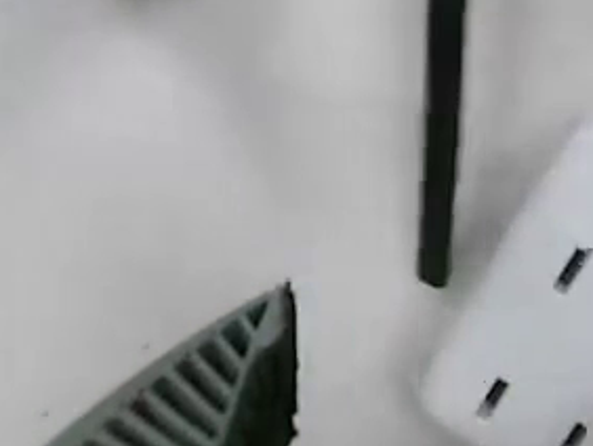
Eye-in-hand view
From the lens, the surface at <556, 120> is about 127mm away.
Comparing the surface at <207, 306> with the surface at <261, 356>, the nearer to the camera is the surface at <261, 356>.
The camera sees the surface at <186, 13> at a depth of 133mm.
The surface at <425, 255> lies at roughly 137mm from the camera.
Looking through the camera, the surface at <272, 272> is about 147mm away.
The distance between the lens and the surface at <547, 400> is 135mm.
